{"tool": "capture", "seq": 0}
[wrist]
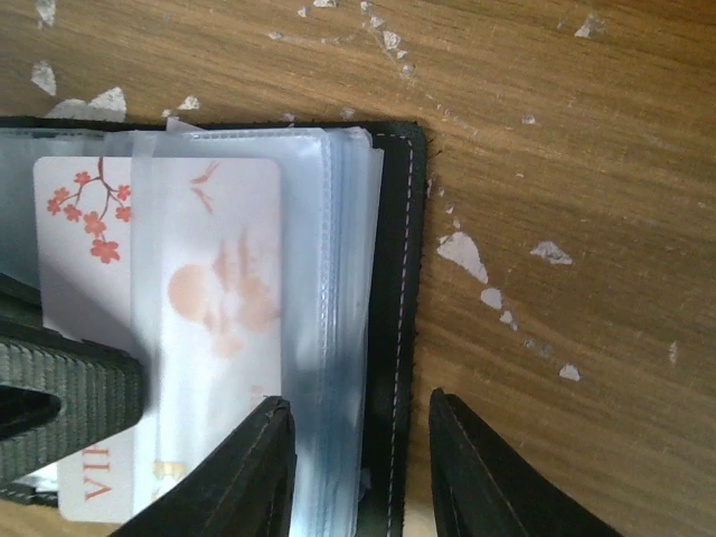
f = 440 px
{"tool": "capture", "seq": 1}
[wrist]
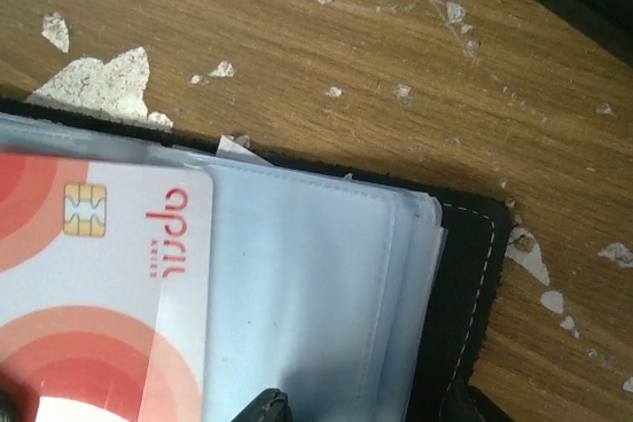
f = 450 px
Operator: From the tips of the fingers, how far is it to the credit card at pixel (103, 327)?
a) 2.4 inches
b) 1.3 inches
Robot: a
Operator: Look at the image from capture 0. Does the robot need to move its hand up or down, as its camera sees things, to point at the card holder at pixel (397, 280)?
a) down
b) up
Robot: b
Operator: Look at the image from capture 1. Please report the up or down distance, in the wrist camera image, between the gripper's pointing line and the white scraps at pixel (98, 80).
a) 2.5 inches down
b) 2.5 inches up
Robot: b
